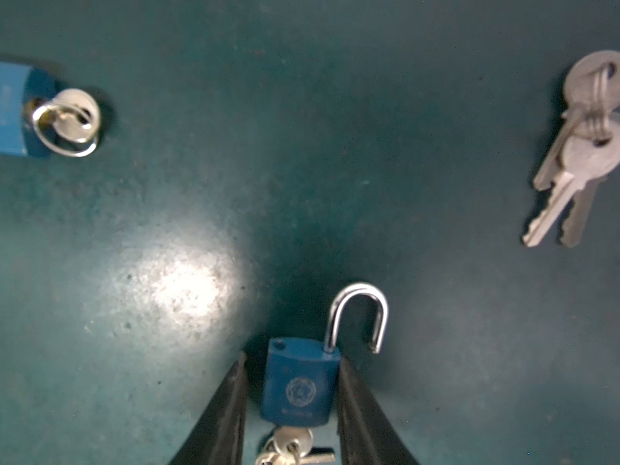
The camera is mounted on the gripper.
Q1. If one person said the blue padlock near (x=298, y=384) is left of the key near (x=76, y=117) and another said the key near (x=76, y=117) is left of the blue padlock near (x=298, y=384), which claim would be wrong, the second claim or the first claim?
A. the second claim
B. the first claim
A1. B

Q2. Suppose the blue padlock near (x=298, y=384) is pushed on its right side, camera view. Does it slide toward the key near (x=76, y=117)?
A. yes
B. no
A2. A

